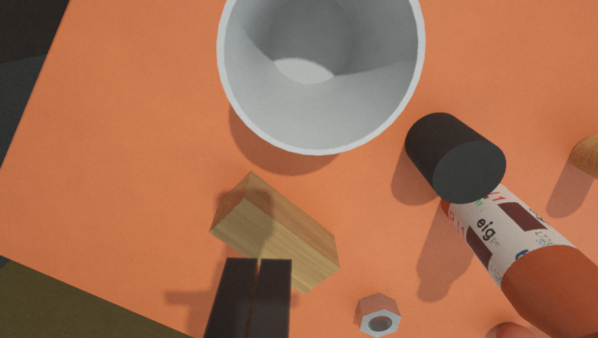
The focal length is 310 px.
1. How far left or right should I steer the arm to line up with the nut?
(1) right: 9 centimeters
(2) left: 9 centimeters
1
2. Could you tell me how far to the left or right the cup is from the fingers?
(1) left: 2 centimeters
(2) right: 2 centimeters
2
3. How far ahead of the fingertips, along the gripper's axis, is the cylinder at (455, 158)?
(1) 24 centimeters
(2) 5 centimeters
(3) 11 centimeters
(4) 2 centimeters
3
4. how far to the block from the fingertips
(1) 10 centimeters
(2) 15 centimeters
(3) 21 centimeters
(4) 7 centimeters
2
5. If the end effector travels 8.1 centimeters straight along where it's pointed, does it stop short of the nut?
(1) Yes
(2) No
1
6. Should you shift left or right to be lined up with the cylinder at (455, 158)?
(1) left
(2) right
2
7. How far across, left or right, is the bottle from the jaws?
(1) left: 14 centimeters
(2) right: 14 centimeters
2
